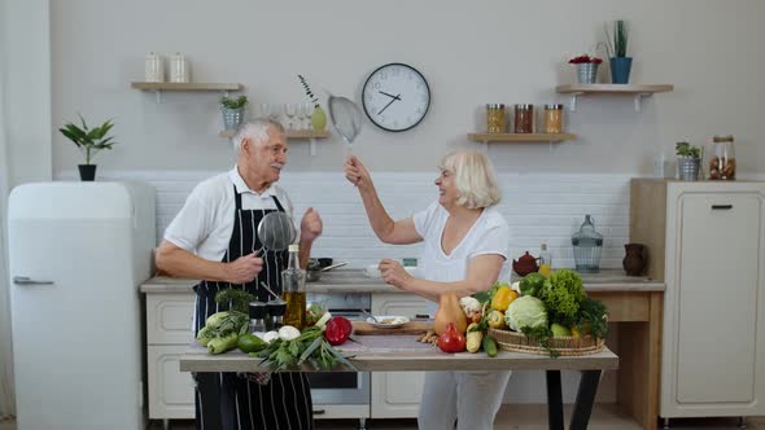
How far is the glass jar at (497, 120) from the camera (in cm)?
582.8
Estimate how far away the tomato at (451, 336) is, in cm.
313.9
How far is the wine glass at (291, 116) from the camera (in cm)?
577.3
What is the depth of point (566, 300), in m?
3.102
